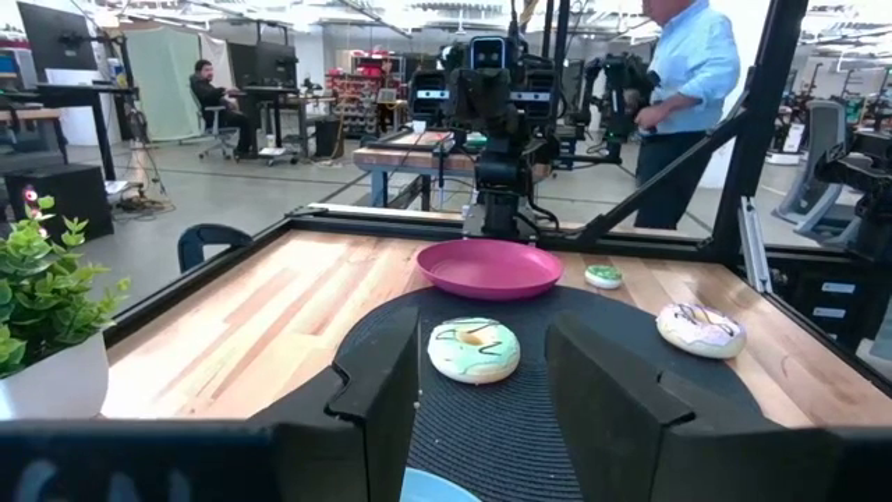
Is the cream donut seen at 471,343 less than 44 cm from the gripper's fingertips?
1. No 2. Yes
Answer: 2
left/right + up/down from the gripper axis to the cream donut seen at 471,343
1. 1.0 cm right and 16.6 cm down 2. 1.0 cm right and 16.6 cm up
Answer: 1
